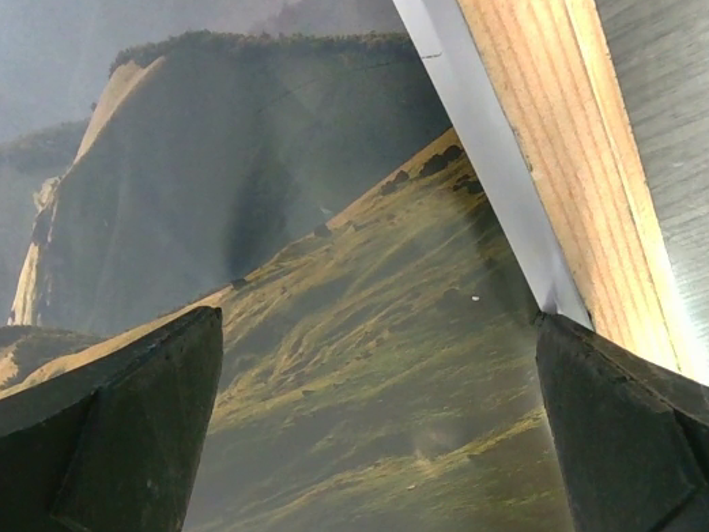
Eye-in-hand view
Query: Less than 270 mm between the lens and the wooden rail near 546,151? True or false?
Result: true
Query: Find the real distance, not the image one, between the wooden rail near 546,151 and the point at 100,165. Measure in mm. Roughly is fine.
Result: 101
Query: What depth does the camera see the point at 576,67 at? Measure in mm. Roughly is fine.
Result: 104
